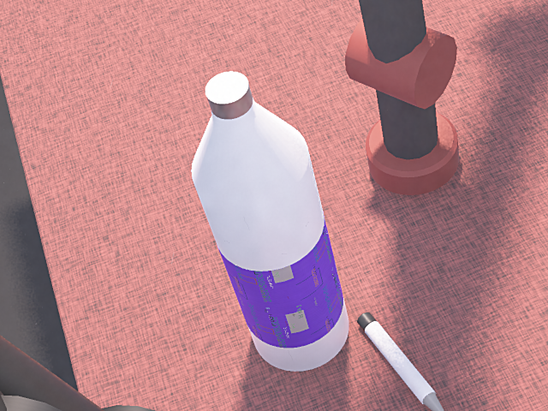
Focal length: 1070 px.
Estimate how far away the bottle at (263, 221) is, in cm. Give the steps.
Physical size ≈ 8.5 cm
Opposite edges: (215, 238), (320, 203)
Apparent size = √((320 - 215)² + (238 - 203)²) = 111 px
Distance from the camera = focal length · physical size / apparent size = 1070 · 8.5 / 111 = 81.9 cm
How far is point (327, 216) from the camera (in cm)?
104.1
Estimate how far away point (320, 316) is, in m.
0.888
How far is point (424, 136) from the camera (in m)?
1.000
